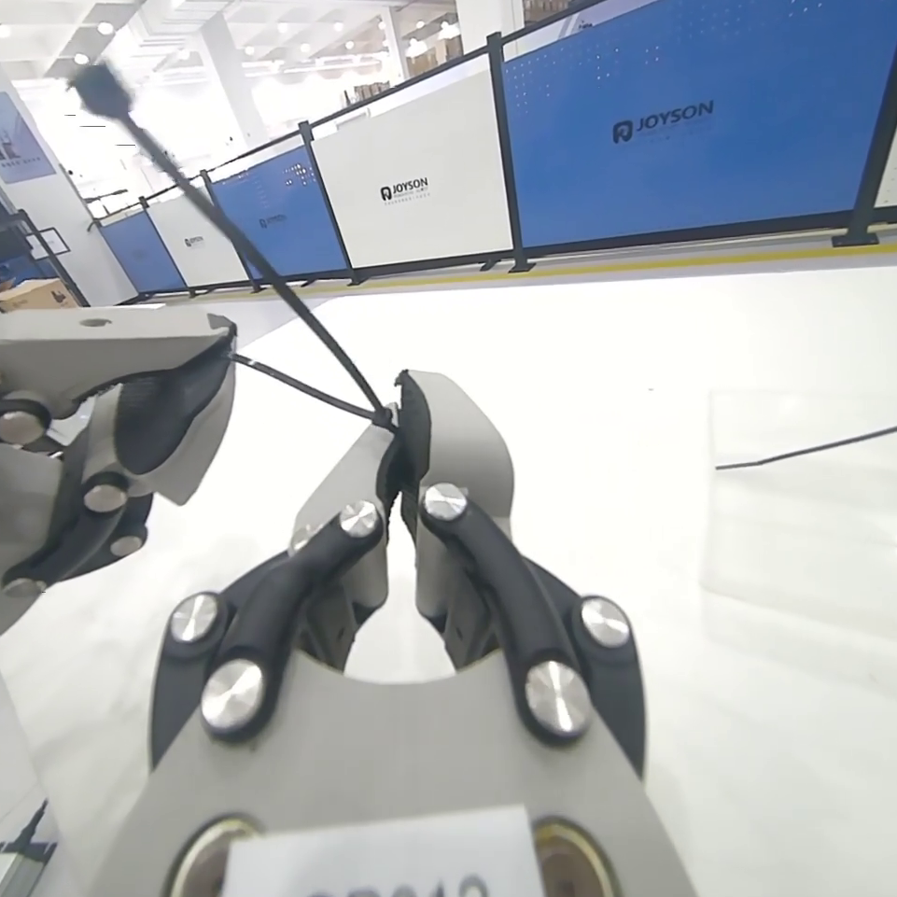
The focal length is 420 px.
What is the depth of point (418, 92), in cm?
199.4
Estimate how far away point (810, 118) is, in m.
1.187
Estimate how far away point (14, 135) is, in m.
2.977
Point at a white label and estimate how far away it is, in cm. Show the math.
Position in the image: (468, 867)
Opposite edges: (227, 865), (537, 865)
Size in pixels = 537 − 227 = 310 px
Real size ≈ 3.2 cm
Distance = focal length × real size / size in pixels = 420 × 3.2 / 310 = 4.3 cm
